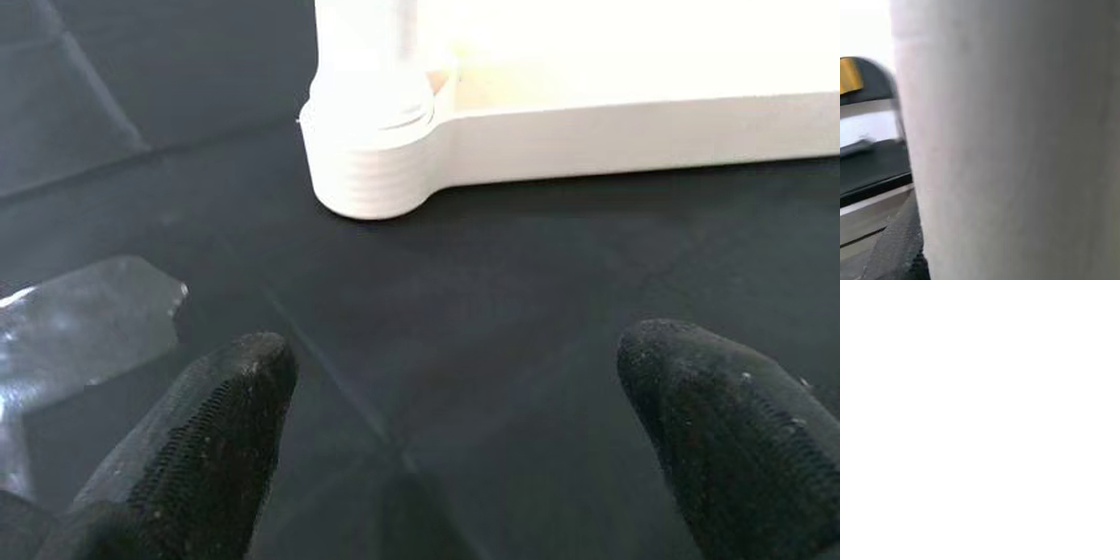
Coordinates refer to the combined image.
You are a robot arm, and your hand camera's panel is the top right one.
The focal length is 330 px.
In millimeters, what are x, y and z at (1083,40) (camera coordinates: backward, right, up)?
(-42, 14, 13)

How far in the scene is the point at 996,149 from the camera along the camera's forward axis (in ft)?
0.165

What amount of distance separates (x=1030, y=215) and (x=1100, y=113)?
2.0 centimetres

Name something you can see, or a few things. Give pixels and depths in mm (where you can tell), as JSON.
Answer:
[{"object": "folding chair", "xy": [840, 148]}, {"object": "tube", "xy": [1050, 133], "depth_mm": 48}]

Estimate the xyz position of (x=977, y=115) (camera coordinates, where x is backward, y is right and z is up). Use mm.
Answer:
(-49, 0, 4)

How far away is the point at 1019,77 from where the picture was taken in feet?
0.148

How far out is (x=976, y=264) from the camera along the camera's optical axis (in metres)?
0.060

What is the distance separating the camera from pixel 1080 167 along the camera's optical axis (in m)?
0.049

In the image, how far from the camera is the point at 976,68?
4.6 cm

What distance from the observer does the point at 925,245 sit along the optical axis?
0.219 feet

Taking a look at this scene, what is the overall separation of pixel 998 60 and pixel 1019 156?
1.5 cm

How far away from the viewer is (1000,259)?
5.8 centimetres

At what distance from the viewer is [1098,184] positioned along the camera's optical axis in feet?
0.165

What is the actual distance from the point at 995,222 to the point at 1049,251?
1.1 centimetres
